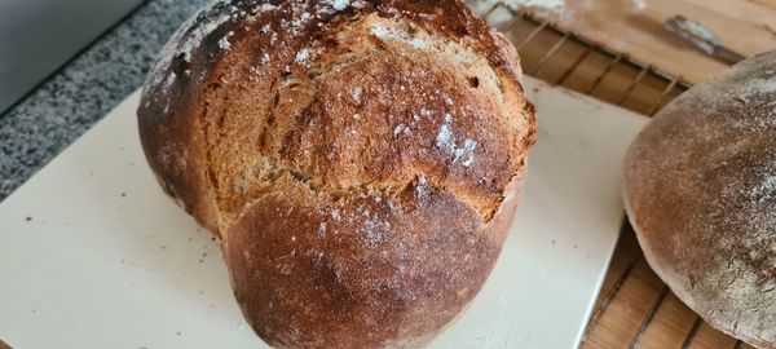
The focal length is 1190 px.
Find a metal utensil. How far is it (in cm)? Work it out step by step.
Location: (701, 38)
Opposite edges: (669, 18), (739, 61)
Apparent size = sqrt((739 - 669)^2 + (61 - 18)^2) = 82 px
Actual size ≈ 6.5 cm
Distance from the camera = focal length * actual size / apparent size = 1190 * 6.5 / 82 = 94.3 cm
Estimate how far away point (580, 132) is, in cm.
89.5
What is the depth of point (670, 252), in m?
0.783
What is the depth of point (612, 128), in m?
0.898
